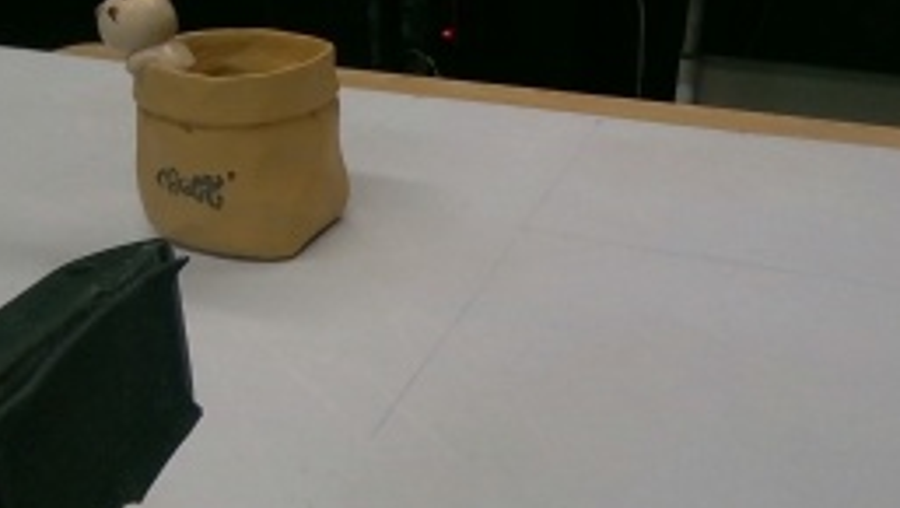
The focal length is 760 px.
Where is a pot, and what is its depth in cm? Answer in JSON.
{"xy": [239, 145], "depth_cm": 28.0}
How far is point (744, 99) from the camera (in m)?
1.703
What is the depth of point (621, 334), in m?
0.263
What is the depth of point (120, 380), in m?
0.076
